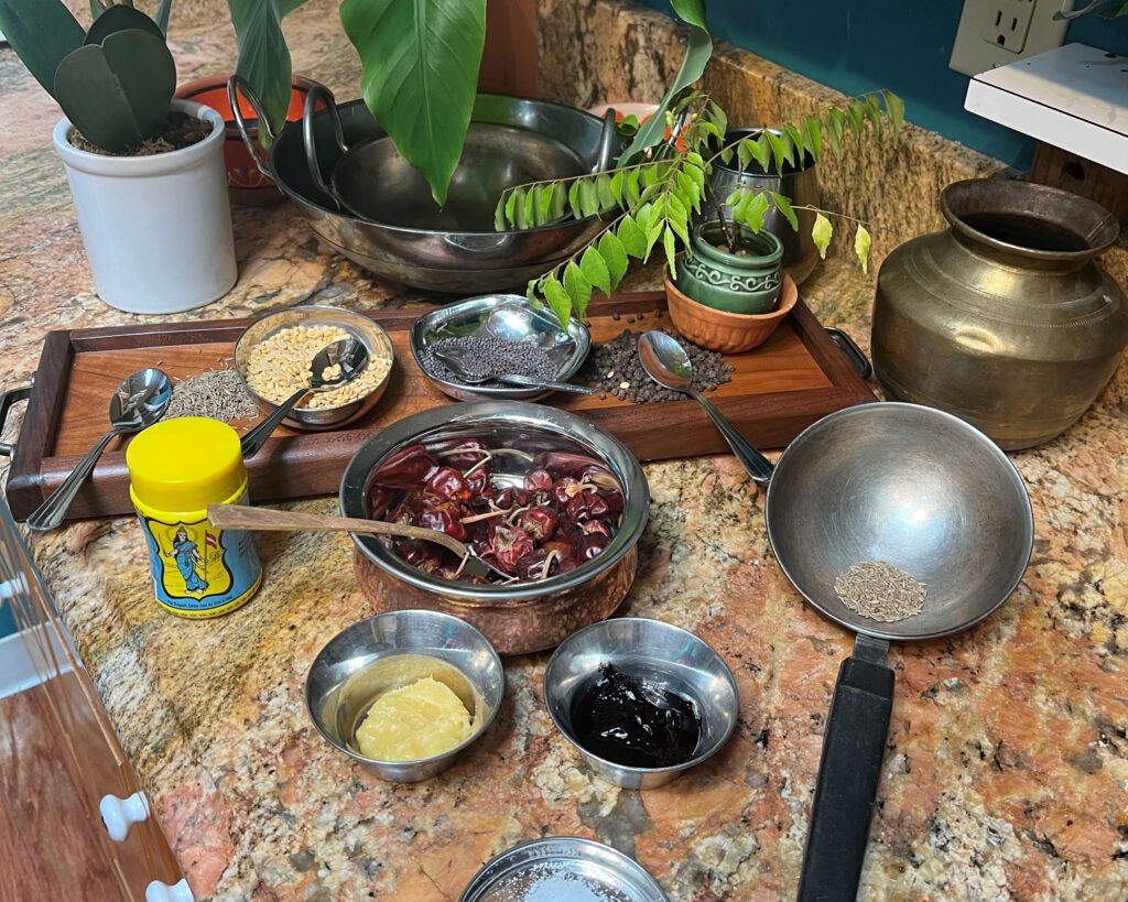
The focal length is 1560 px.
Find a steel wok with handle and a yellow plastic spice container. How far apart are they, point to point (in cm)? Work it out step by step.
Steel wok with handle: pixel (907, 528), depth ≈ 75.0 cm
Yellow plastic spice container: pixel (182, 514), depth ≈ 67.0 cm
Difference across the image ≈ 32.9 cm
Depth difference = 75.0 - 67.0 = 8.0 cm
Straight-line distance = √(difference across the image² + depth difference²) = √(32.9² + 8.0²) = 33.9 cm
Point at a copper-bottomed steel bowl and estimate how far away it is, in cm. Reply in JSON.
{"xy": [518, 600], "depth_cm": 65.8}
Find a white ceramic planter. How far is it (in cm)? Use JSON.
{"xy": [155, 220], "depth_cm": 86.4}
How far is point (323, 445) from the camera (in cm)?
77.3
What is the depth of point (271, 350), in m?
0.833
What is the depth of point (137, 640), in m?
0.704
